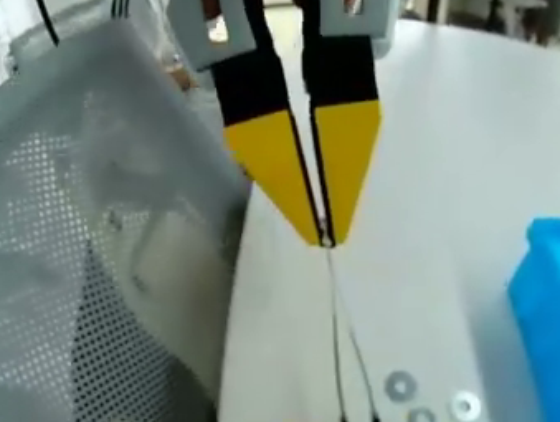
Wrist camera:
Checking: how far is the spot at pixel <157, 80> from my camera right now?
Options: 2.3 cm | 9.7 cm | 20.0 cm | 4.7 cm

20.0 cm

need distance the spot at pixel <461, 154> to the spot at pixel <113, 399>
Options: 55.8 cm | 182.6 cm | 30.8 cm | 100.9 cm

30.8 cm

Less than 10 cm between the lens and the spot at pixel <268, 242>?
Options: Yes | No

No

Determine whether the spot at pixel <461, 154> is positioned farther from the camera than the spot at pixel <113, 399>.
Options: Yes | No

Yes

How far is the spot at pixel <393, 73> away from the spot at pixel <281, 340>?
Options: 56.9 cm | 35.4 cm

35.4 cm

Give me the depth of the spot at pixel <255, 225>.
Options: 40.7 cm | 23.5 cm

23.5 cm

